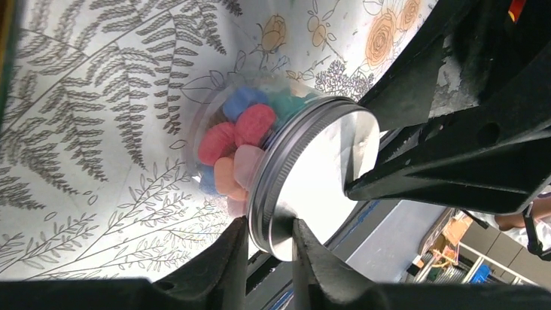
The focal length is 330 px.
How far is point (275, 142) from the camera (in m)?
0.13
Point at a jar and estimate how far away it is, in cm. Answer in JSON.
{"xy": [283, 139], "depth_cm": 13.1}
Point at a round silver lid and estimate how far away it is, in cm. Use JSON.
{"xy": [323, 150], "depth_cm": 13.7}
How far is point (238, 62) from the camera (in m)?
0.16
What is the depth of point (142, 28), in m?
0.12
